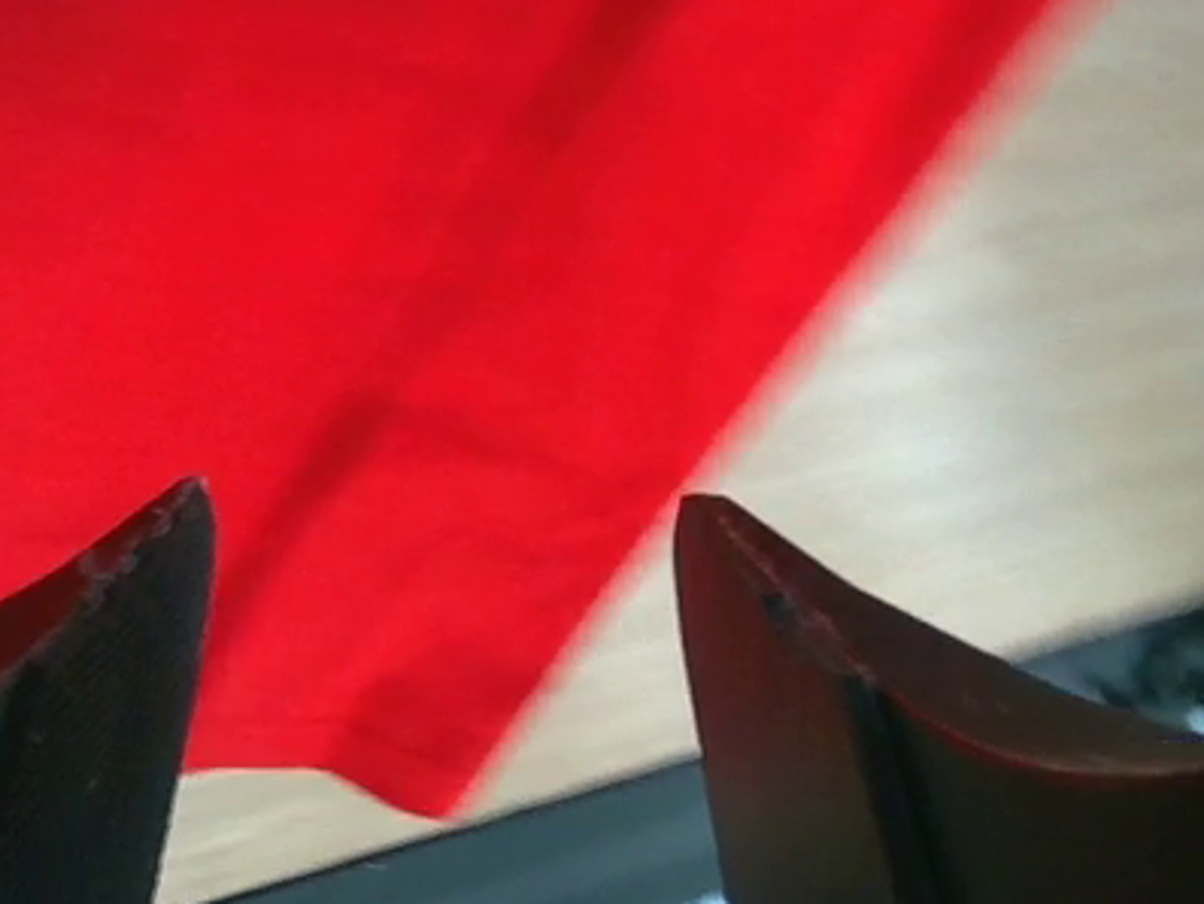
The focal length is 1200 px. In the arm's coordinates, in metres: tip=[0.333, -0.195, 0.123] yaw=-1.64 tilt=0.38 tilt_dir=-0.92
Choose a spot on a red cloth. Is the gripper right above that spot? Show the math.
Red cloth: pixel (377, 59)
Spot straight below the gripper: (295, 133)
Gap right in the image: about 0.016 m
Gap up in the image: about 0.014 m
Image right, in the arm's axes = (cos(yaw), sin(yaw)) = (cos(-1.64), sin(-1.64)) = (-0.069, -0.998)
Image up, in the arm's axes = (-sin(yaw), cos(yaw)) = (0.998, -0.069)
Move = gap right * image right + gap up * image up = 0.016 * (-0.069, -0.998) + 0.014 * (0.998, -0.069) = (0.013, -0.017) m
New position = tip + move = (0.333, -0.195) + (0.013, -0.017) = (0.346, -0.212) m
Distance to move = sqrt(0.013^2 + (-0.017)^2) = 0.021 m
Lined up (within 0.02 m)? 0.021 >= 0.02, so no
